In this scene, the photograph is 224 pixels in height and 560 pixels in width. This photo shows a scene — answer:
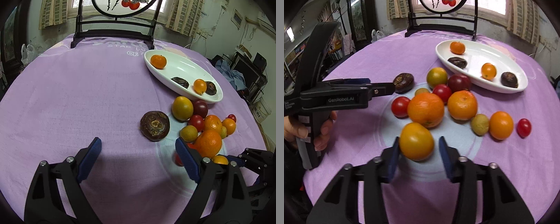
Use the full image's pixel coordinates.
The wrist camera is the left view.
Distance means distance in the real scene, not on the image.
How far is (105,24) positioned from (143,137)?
1087mm

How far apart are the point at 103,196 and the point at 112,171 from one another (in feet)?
0.109

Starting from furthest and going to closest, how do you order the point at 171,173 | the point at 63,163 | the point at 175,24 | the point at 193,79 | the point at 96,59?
the point at 175,24
the point at 193,79
the point at 96,59
the point at 171,173
the point at 63,163

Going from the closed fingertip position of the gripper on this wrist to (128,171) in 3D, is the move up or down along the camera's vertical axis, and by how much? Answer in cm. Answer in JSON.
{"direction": "down", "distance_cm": 3.7}

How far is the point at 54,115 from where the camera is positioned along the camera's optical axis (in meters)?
0.127

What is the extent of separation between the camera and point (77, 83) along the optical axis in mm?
180

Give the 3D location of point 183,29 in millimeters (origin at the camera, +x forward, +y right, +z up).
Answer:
(696, 417, 724)

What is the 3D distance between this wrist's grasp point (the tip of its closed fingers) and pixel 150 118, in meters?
0.030

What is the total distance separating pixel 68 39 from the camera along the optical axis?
0.356 metres

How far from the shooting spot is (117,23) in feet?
1.102

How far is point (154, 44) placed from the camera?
466 mm

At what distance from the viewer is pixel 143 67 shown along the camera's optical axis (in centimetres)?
26.2

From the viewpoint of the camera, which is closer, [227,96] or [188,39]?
[227,96]

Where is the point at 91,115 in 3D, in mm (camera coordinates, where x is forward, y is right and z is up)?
(144, -68, -8)

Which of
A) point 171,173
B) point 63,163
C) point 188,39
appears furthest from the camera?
point 188,39

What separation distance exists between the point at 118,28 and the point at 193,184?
115.8 centimetres

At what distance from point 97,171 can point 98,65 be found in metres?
0.228

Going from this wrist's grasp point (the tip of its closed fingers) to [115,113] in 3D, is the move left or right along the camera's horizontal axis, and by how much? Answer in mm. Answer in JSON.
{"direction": "left", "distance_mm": 33}

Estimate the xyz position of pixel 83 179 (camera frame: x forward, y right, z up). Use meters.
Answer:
(0.059, -0.041, -0.052)

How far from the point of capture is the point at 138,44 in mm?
397

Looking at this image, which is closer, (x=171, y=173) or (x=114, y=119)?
(x=171, y=173)

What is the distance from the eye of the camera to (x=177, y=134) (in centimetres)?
15.6

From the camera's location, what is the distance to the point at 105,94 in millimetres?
175

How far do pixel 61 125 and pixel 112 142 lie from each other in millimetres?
79

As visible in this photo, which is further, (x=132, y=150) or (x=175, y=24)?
(x=175, y=24)

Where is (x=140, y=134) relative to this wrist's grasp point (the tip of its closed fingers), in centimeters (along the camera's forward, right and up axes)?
(1.2, 0.3, 0.1)

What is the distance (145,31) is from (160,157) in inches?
44.16
